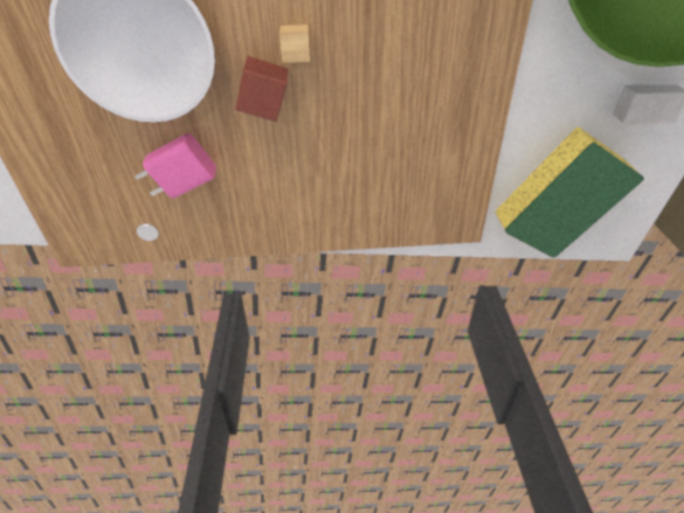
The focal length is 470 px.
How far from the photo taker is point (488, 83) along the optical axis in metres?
0.382

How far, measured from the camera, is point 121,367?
1.927 meters

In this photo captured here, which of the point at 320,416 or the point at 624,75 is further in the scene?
the point at 320,416

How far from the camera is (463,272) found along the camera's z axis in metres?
1.705

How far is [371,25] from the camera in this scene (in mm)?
347

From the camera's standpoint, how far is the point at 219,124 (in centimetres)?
38.9

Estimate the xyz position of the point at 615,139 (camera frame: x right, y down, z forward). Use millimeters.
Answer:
(249, -106, 427)

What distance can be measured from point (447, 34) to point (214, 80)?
0.182m

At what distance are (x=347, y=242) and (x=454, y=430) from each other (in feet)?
7.326

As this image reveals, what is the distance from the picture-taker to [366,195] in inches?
17.53

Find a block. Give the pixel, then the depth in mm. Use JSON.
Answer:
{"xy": [650, 103], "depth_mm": 386}

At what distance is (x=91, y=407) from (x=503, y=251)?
215.2cm

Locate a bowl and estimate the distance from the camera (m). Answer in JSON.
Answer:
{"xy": [132, 42], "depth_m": 0.340}

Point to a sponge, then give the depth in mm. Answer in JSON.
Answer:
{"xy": [567, 194], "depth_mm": 420}

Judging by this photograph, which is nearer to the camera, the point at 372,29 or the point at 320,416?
the point at 372,29

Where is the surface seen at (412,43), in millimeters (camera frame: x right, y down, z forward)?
(54, -163, 358)

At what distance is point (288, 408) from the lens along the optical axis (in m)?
2.203

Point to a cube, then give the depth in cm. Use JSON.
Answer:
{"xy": [295, 43], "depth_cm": 33.3}

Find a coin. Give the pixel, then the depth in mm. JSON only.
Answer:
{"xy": [147, 231], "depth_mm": 453}

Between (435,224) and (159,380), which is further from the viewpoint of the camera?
(159,380)

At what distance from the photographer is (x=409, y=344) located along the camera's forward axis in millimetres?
1952

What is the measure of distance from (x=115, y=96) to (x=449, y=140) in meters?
0.274

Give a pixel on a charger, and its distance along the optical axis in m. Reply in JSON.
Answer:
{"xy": [178, 166], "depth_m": 0.386}
